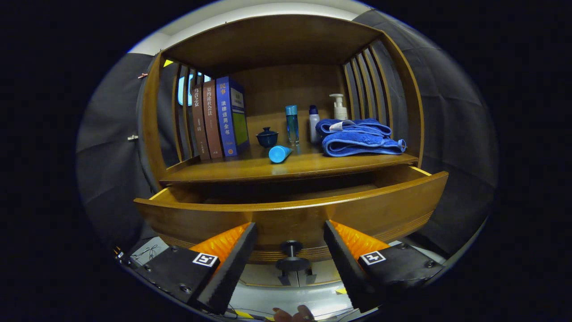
Query: In terms of distance to the camera, which is greater: the surface at (367, 206) or the surface at (264, 168)?
Result: The surface at (264, 168)
Query: Which has the lower depth value, the surface at (385, 230) or the surface at (207, 167)?
Result: The surface at (385, 230)
Query: I need to know which of the surface at (346, 158) and the surface at (269, 240) is farther from the camera.
Result: The surface at (346, 158)
Query: Depth to the surface at (170, 196), please. Roughly is fine.
Result: About 22 centimetres
